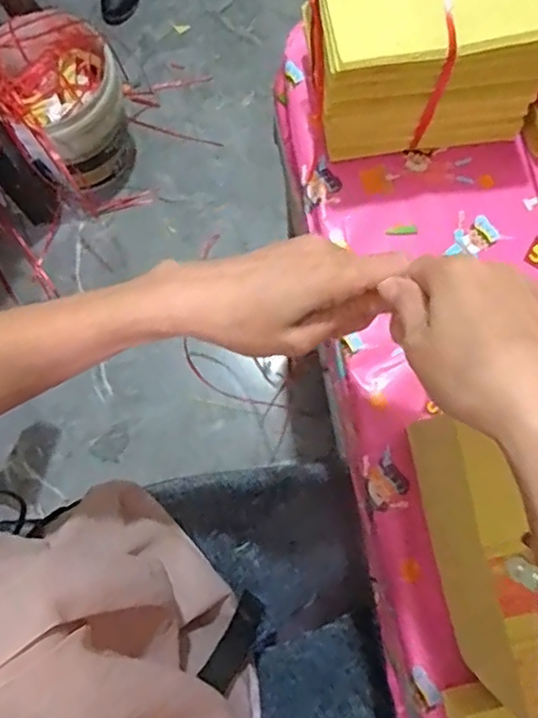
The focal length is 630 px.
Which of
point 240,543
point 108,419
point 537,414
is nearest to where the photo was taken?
point 537,414

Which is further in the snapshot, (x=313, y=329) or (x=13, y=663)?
(x=313, y=329)

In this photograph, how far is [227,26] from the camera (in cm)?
136.3

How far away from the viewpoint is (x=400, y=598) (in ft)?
1.512

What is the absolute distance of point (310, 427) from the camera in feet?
4.261

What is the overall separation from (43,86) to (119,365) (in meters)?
0.555

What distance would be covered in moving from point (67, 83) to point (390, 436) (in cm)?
101.5

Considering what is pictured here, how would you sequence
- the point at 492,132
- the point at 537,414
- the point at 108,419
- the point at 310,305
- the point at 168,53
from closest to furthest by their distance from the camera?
the point at 537,414 → the point at 310,305 → the point at 492,132 → the point at 108,419 → the point at 168,53

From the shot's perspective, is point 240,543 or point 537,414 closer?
point 537,414

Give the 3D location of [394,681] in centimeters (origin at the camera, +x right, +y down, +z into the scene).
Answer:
(9.4, 24.0, 49.3)

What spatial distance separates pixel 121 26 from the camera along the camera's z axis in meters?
1.396

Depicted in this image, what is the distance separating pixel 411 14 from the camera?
0.399 meters

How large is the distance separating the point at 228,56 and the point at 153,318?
4.093ft

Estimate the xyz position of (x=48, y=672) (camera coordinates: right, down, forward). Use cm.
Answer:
(-8.4, 11.9, 25.0)

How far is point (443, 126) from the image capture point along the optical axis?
491 mm

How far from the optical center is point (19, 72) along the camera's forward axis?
1138mm

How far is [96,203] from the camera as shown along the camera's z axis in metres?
1.327

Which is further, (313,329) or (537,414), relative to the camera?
(313,329)

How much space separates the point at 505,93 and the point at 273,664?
547 mm

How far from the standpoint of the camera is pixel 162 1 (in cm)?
141.0

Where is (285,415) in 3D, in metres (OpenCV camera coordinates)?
(0.032, 0.108, 1.238)

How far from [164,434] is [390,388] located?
0.805 metres

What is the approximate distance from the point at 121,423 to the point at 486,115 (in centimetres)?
93.0
